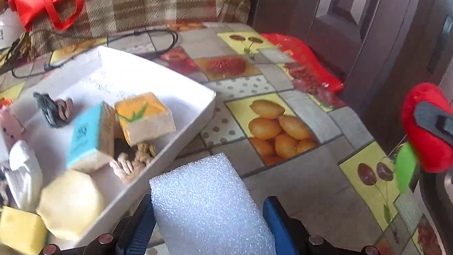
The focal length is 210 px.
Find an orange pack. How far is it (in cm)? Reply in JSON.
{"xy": [142, 116], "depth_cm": 19.1}
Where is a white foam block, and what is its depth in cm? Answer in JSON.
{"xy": [215, 232], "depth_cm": 9.7}
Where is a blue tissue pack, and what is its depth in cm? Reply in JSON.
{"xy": [85, 136], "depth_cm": 17.9}
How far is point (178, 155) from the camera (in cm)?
22.9
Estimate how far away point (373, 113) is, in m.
0.368
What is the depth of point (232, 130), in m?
0.263
